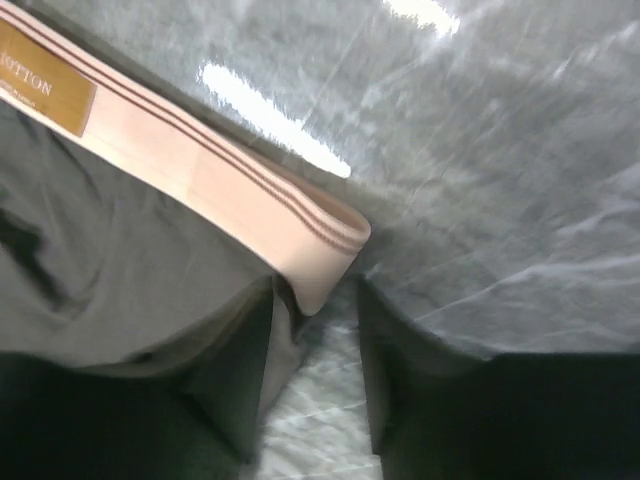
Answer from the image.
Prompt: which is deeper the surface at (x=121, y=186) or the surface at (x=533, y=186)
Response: the surface at (x=121, y=186)

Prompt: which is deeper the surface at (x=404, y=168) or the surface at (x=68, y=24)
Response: the surface at (x=68, y=24)

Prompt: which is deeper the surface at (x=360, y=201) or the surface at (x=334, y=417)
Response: the surface at (x=334, y=417)

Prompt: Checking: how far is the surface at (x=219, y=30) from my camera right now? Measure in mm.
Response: ~135 millimeters

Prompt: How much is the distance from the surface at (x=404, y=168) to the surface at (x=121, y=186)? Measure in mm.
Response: ~126 millimeters

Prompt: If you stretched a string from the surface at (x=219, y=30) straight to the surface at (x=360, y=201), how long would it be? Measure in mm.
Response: ~77 millimeters

